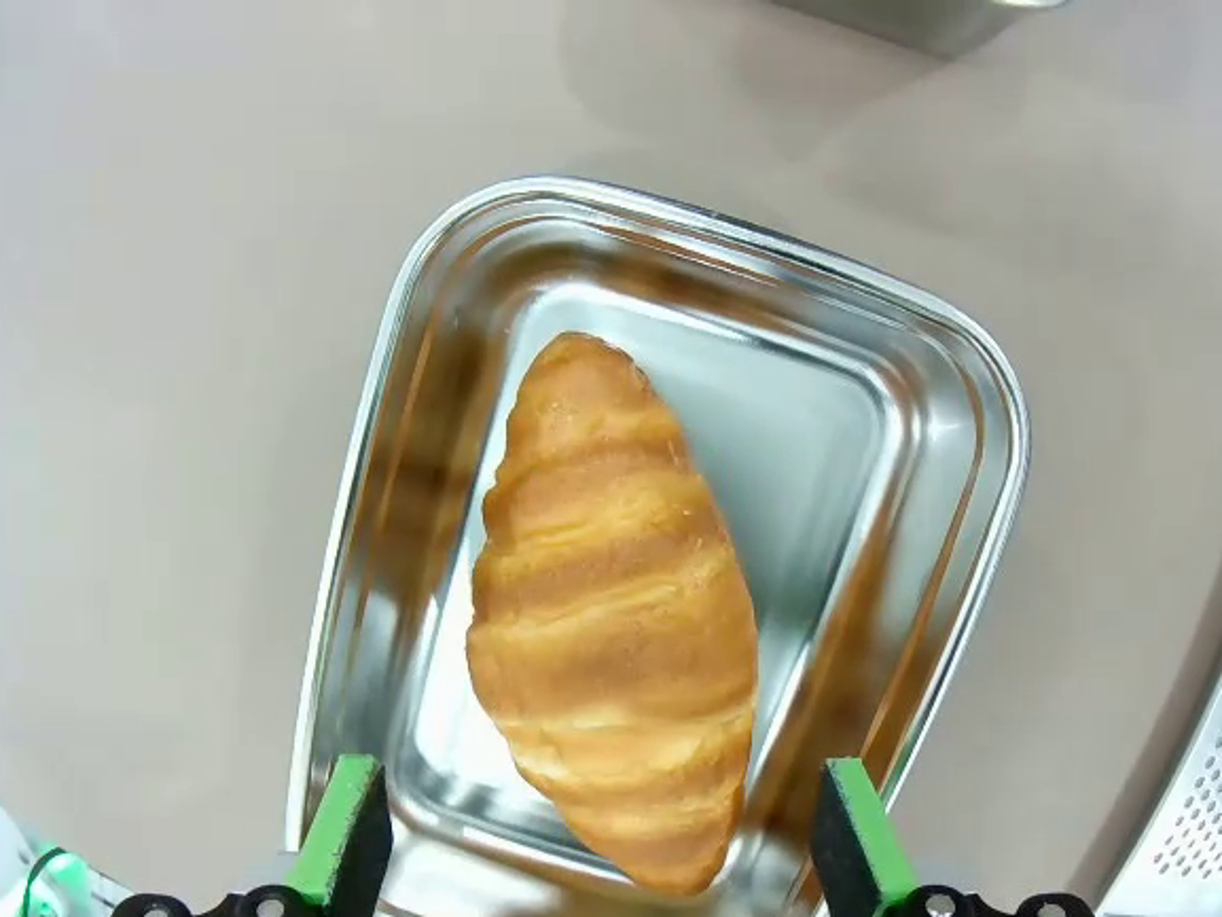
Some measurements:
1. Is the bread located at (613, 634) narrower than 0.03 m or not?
no
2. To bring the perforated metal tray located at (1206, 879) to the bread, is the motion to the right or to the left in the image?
left
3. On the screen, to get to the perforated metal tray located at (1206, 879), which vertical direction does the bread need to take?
down
